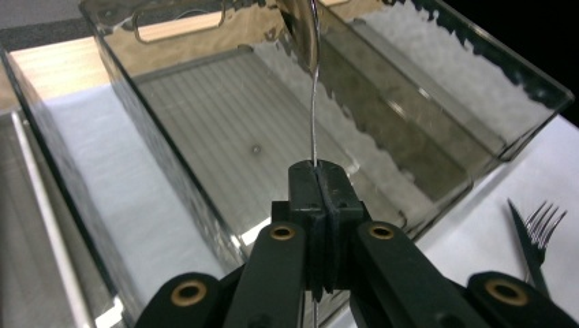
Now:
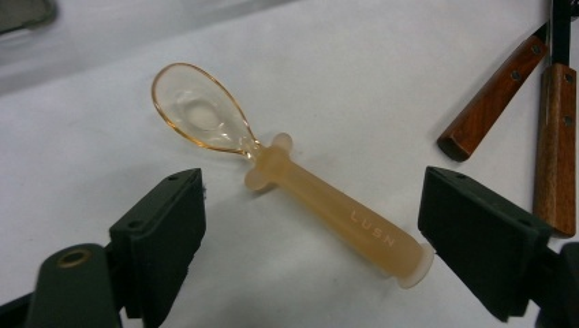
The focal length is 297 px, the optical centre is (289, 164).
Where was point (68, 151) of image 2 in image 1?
out of view
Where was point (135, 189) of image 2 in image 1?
out of view
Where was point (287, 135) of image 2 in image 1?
out of view
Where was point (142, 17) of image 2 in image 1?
out of view
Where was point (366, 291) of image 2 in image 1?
out of view
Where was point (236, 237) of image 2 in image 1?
out of view
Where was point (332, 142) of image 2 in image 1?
out of view
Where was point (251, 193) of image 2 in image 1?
out of view
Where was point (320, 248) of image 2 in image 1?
out of view
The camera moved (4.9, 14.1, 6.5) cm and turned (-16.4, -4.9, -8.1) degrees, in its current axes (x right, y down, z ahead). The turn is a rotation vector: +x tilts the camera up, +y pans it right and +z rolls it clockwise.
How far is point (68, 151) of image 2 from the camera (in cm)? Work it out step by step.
Same point in image 1: out of view, so can't triangulate
Estimated depth ≈ 11.7 cm
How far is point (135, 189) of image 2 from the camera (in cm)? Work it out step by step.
Same point in image 1: out of view, so can't triangulate
Estimated depth ≈ 11.8 cm
